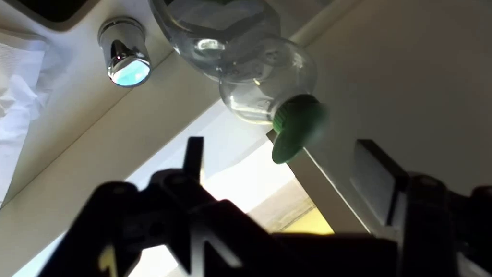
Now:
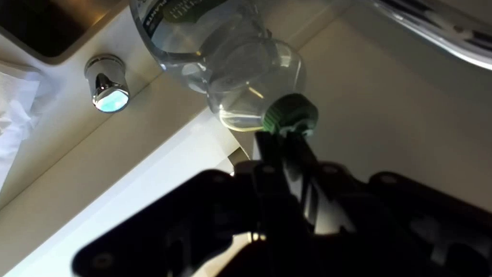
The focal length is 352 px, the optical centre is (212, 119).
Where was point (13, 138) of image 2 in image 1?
[19, 118]
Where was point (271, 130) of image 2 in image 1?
moved
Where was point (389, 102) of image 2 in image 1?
[489, 69]
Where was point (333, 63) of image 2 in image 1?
[406, 18]
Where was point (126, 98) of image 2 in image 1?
[147, 69]
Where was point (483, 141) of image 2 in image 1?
out of view
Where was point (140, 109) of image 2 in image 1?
[164, 81]
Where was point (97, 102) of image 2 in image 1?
[113, 75]
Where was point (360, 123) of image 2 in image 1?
[448, 97]
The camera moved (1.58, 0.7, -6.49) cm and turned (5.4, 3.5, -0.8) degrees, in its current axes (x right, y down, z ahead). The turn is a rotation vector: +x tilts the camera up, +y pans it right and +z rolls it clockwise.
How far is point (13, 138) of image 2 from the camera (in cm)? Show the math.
Match in image 1: (19, 118)
Lens distortion: small
Without the rotation = (19, 118) rotated by (-5.4, -3.5, 0.8) degrees = (-11, 149)
Parallax in x = -11 - 13 = -24 px
Pixels from centre = -11 - 212 = -223 px
Depth = (focal length * move right - pixels from centre * move ahead) / parallax = (352 * 1.58 - (-223) * (-6.49)) / (-24) = (556.16 - 1447.27) / (-24) = -891.11 / (-24) = 37.1 cm
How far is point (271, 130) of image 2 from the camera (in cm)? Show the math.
Match in image 1: it moved, so can't triangulate
Depth by eye ≈ 18.5 cm
